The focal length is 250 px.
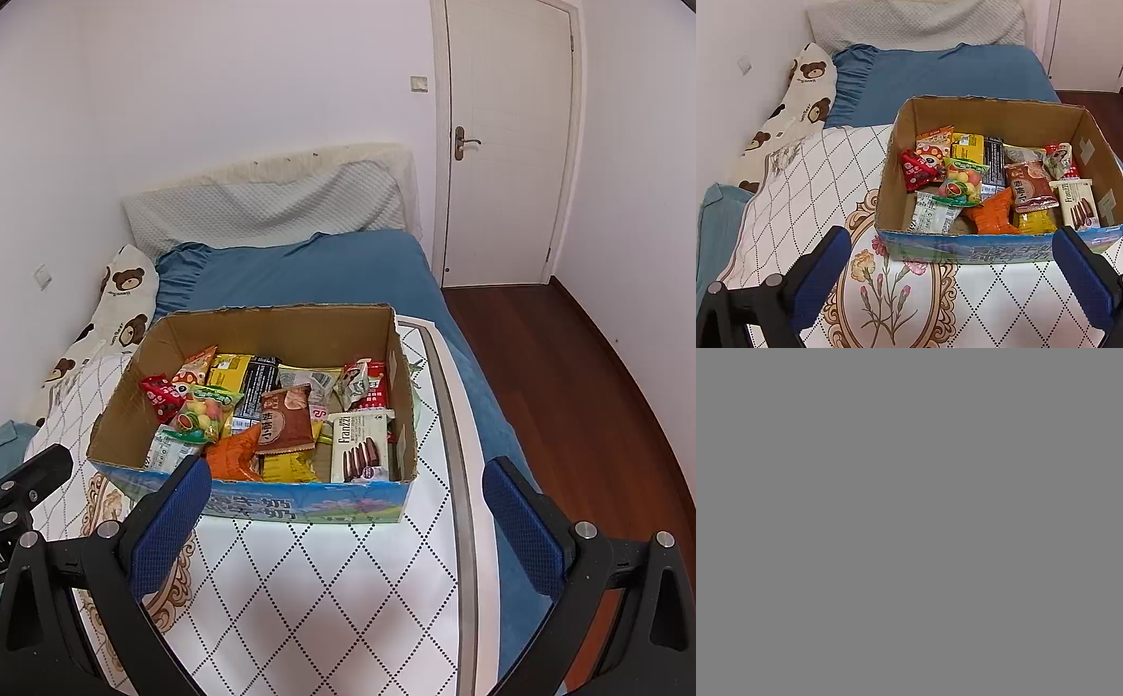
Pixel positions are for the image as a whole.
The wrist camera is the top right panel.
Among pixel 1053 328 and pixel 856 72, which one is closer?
pixel 1053 328

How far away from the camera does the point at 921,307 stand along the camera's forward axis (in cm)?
32.2

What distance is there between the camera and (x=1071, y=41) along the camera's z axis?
1.37m

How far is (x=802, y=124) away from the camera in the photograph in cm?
114.5

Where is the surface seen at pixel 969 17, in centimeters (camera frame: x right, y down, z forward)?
(34.9, -99.6, 131.0)

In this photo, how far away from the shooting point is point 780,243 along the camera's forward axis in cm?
41.3

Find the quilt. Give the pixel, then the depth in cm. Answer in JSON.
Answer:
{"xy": [989, 317], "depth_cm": 29.0}

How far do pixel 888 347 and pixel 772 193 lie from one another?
1.284ft

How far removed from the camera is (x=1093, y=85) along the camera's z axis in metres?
1.63

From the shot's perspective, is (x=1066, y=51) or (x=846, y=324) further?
(x=1066, y=51)

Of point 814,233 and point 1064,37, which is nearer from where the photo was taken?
point 814,233

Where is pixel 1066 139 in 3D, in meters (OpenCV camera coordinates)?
(0.307, -0.065, 0.410)

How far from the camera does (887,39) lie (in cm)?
148.9

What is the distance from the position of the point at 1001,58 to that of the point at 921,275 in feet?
4.46

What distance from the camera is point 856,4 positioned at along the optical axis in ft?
4.36

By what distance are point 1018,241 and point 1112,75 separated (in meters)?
2.28

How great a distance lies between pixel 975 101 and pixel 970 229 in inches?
8.19

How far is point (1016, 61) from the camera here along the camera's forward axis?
124.8 centimetres
